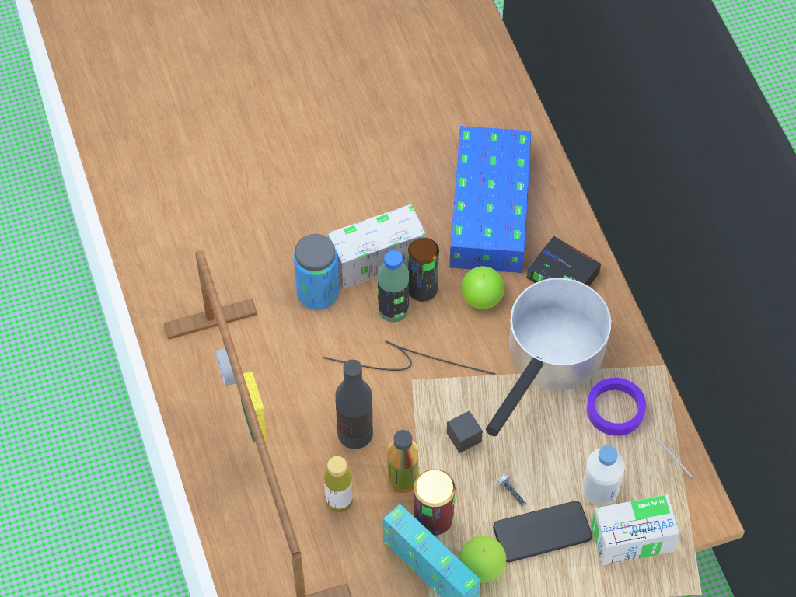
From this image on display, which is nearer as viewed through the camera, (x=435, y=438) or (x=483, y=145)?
(x=435, y=438)

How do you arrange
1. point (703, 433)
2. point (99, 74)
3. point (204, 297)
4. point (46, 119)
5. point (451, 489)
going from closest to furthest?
point (451, 489) < point (204, 297) < point (99, 74) < point (703, 433) < point (46, 119)

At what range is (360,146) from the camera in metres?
3.494

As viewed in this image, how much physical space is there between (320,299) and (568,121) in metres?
1.133

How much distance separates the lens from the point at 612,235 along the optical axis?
13.577ft

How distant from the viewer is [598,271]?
10.955 ft

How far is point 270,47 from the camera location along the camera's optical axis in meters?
3.611

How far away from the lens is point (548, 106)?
433.6 cm

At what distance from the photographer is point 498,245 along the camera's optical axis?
3300 mm

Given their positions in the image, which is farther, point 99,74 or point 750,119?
point 99,74

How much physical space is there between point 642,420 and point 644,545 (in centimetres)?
25.4

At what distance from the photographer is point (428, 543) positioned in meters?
2.992

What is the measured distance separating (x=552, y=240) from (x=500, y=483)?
47.6 centimetres

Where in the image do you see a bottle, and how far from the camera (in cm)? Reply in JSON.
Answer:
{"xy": [354, 407], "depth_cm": 305.6}

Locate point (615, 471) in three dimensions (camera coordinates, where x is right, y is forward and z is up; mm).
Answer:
(349, 3040, -277)

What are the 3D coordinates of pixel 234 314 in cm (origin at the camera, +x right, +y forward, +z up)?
(-28.5, 329.9, -2.8)

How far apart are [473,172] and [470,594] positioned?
799 millimetres

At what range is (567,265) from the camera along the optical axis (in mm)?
3324
